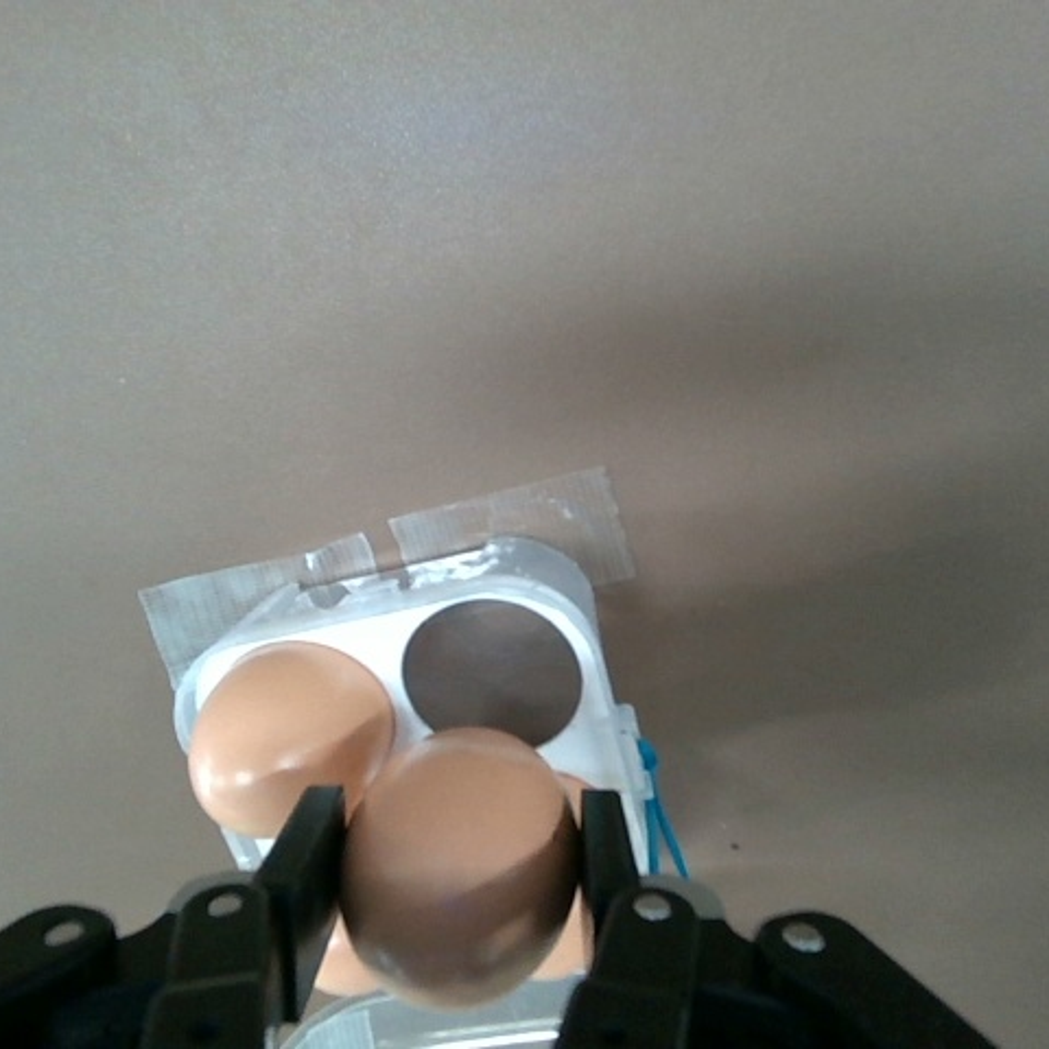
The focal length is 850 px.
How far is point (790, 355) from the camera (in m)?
0.20
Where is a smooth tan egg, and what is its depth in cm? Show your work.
Position in the image: (300, 715)
Endpoints: (235, 830), (340, 654)
Apparent size = √((340 − 235)² + (830 − 654)²) = 205 px
Real size ≈ 4.3 cm
Depth = focal length × real size / apparent size = 850 × 4.3 / 205 = 17.8 cm
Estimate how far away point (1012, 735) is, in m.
0.23
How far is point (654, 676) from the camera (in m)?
0.23
